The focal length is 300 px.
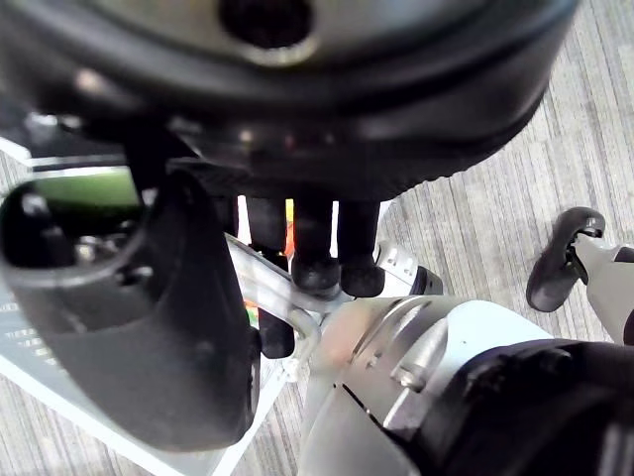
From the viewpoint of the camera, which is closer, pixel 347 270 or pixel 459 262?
pixel 347 270

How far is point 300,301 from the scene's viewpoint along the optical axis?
0.115 metres

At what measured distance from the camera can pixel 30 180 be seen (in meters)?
0.042

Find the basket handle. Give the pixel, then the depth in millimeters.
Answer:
[260, 277], 106 millimeters

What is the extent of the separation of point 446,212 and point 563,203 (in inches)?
8.17

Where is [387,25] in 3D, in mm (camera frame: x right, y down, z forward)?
(8, -28, 38)

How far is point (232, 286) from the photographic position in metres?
0.066

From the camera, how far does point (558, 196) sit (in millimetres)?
554

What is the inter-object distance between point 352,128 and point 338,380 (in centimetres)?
11.4

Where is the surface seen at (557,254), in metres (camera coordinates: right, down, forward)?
(0.440, 0.021, 0.561)

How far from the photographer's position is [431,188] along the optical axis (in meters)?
0.587

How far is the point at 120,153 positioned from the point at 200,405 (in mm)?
51

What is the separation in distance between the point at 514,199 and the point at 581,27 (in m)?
0.331

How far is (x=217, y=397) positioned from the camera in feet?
0.212

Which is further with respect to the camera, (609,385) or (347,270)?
(347,270)

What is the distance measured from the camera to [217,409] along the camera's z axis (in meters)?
0.066

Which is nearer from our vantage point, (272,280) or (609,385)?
(609,385)

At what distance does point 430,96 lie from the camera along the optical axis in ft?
0.150
